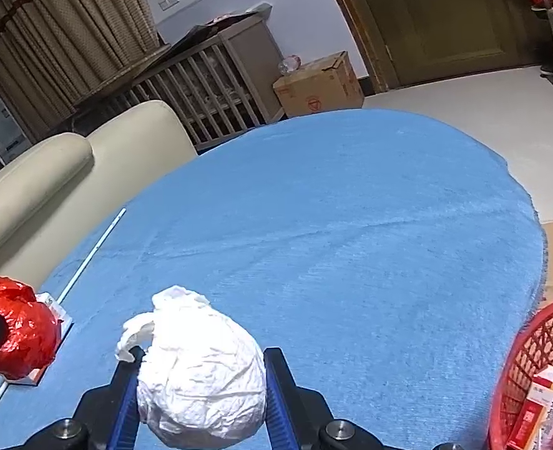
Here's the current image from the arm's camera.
the brown cardboard box observed depth (meters): 2.23
